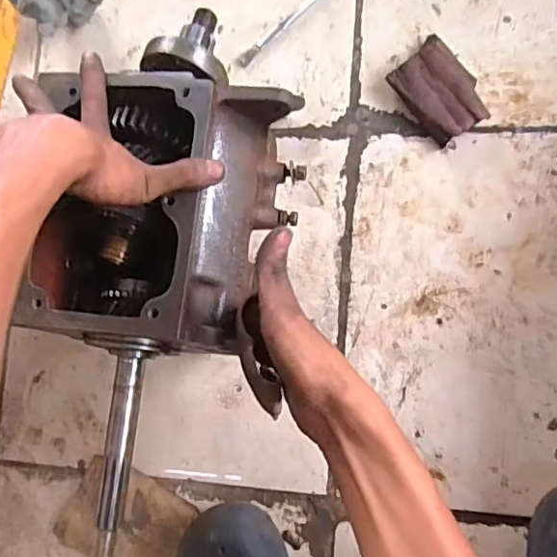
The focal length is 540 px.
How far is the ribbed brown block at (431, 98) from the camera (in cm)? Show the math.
Opposite edges: (411, 54), (468, 132)
True size ~ 10.4 cm
Size in pixels = sqrt((468 - 411)**2 + (132 - 54)**2) = 97 px
Distance = focal length * true size / size in pixels = 540 * 10.4 / 97 = 57.9 cm
